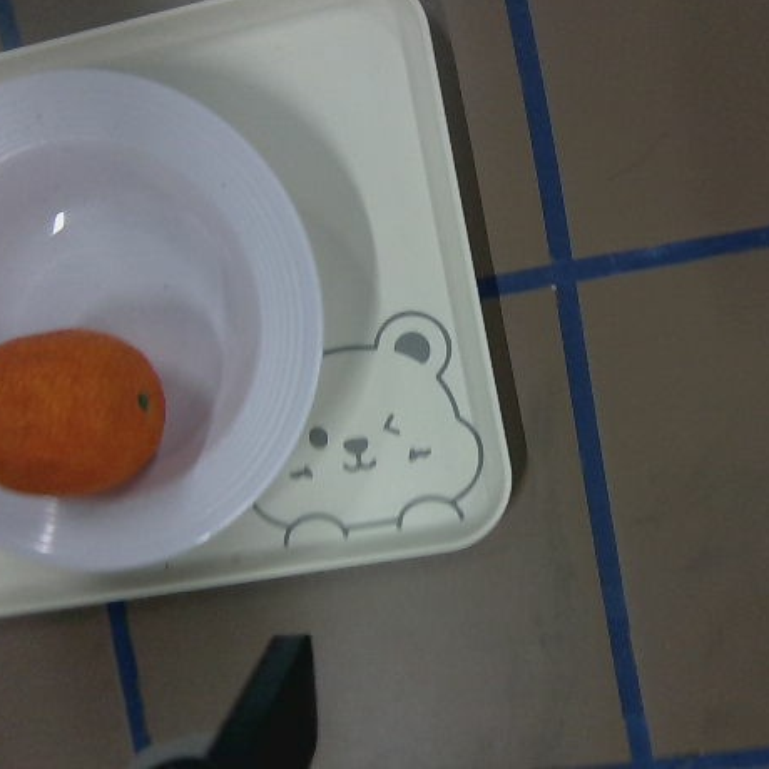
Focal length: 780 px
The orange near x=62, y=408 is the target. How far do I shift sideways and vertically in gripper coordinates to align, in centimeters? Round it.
Move 18 cm left and 3 cm up.
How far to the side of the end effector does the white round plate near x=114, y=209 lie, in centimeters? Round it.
Around 19 cm left.
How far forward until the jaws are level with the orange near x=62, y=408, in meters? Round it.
The orange near x=62, y=408 is 0.15 m ahead.
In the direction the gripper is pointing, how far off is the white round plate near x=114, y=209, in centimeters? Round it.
Roughly 22 cm ahead of the tips.
